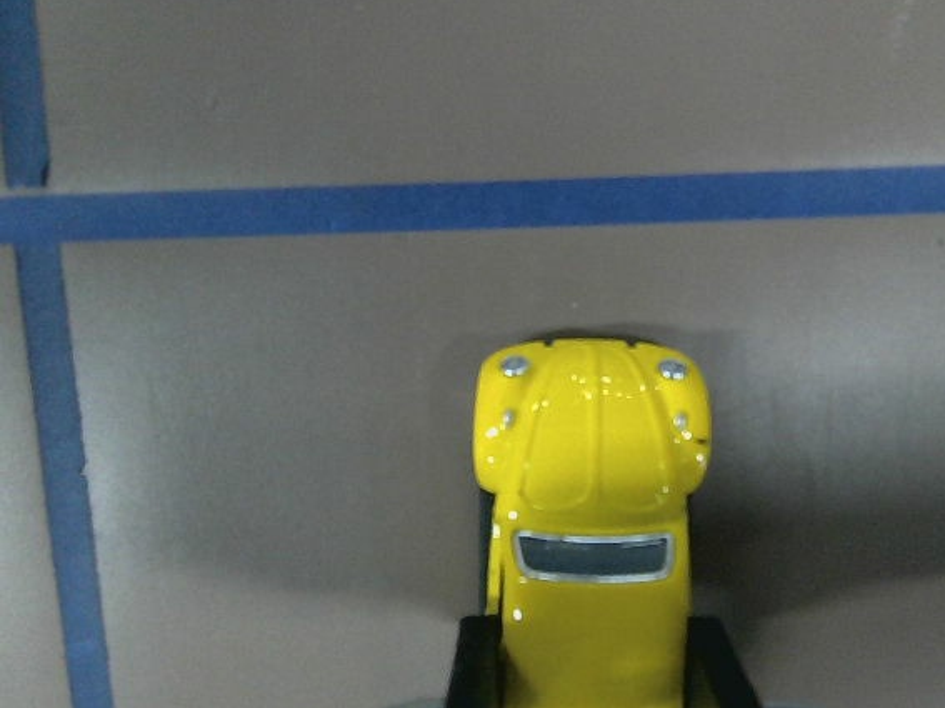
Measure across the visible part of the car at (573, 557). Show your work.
True size: about 3.9 cm
Endpoints: (487, 557), (689, 557)
Size in pixels = 689 - 487 = 202 px
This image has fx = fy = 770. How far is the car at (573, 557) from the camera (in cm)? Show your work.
Depth = focal length * true size / size in pixels = 770 * 3.9 / 202 = 14.9 cm
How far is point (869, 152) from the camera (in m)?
0.17
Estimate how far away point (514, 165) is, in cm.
16.8
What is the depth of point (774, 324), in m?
0.17
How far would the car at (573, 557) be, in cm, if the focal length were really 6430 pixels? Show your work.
Depth = focal length * true size / size in pixels = 6430 * 3.9 / 202 = 124.1 cm
